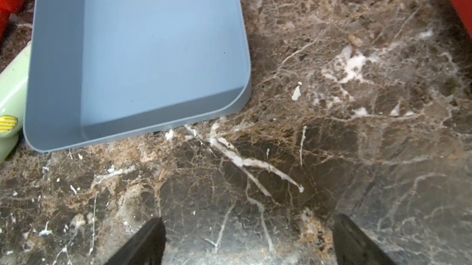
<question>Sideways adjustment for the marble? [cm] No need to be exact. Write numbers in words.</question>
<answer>nine centimetres to the right</answer>
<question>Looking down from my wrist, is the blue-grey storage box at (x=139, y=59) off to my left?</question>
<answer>yes</answer>
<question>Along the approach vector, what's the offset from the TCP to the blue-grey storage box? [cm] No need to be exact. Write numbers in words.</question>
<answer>fourteen centimetres</answer>
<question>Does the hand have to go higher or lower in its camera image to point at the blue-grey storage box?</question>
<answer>up</answer>
